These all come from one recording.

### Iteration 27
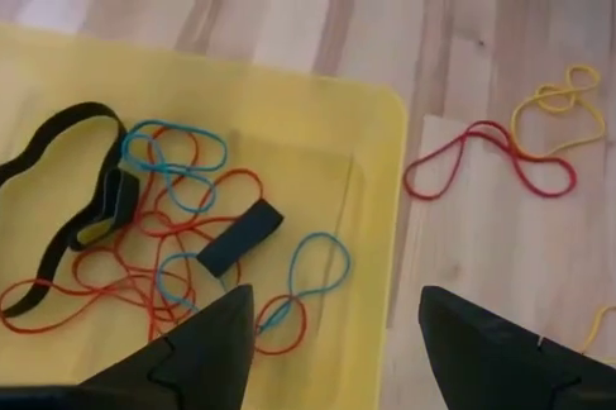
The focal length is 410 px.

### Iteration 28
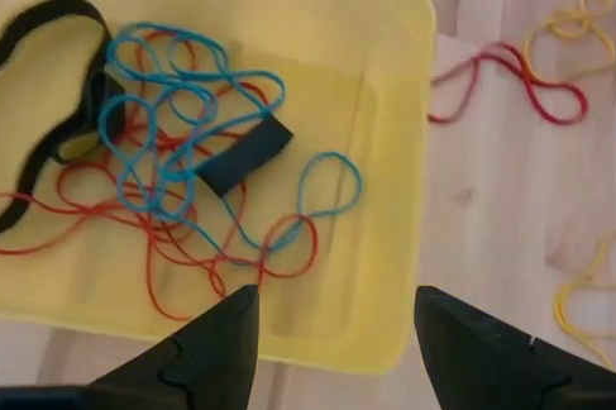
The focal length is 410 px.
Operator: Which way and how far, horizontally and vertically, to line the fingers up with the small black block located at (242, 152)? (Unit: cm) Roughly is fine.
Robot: left: 4 centimeters, up: 2 centimeters
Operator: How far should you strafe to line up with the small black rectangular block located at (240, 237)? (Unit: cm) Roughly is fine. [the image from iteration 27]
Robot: left: 5 centimeters
